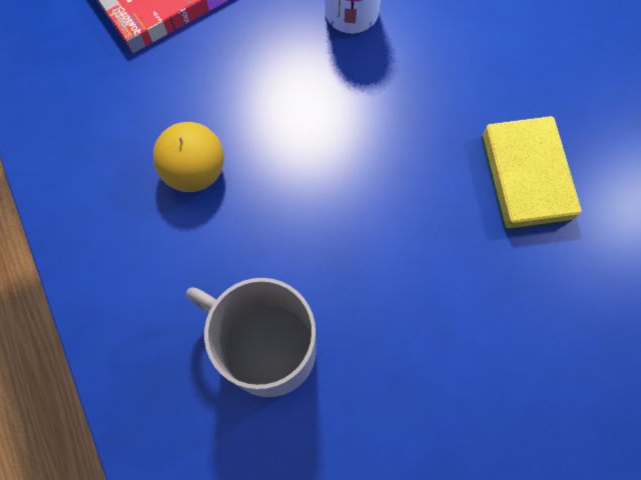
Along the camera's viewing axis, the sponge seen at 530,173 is 591 mm out.
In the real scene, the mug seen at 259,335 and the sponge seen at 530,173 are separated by 306 mm, point to point.
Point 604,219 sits 604 mm from the camera.
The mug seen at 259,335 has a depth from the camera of 563 mm.
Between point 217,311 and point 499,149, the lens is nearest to point 217,311.
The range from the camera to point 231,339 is 561 mm.
